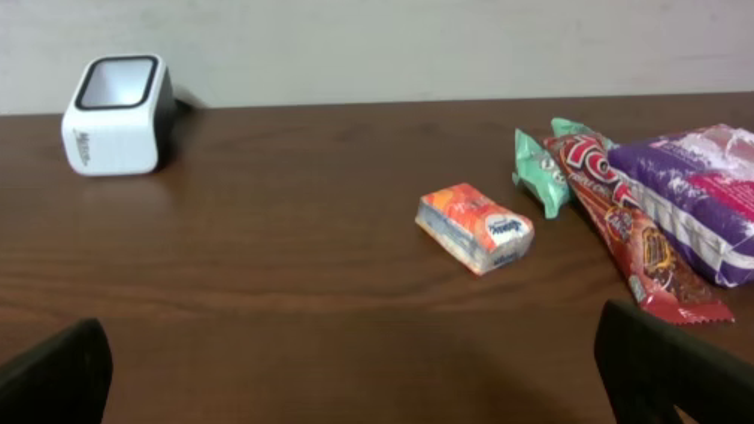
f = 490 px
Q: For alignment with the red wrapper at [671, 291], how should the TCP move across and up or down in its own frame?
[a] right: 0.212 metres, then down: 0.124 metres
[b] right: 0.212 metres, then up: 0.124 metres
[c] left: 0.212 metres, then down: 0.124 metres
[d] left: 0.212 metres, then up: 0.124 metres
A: a
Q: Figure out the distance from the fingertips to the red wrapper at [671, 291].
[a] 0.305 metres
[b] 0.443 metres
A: a
